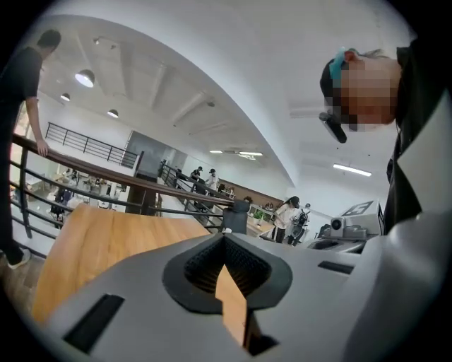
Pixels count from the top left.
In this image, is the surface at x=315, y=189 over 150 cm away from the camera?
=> yes
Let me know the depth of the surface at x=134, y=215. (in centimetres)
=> Around 61.2 cm.
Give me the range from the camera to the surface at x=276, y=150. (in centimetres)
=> That's 195.4 cm.
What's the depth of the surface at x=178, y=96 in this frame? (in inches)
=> About 117.0 in from the camera.
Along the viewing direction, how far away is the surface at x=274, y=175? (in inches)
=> Maybe 182.4 in.
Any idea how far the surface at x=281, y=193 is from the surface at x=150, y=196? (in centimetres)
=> About 465.7 cm.
